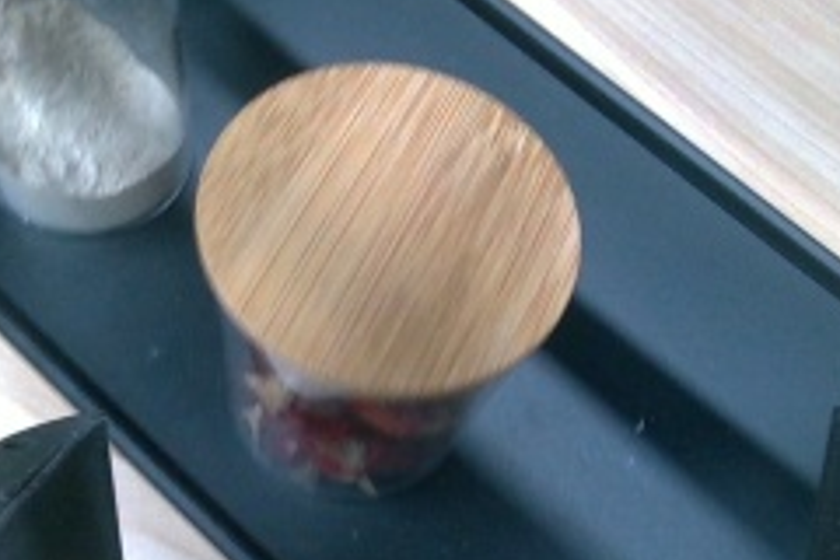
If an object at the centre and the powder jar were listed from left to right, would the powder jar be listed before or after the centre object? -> Before
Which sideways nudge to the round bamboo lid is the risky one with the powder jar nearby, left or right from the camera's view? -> Left
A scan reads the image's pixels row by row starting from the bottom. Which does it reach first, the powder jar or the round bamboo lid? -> The round bamboo lid
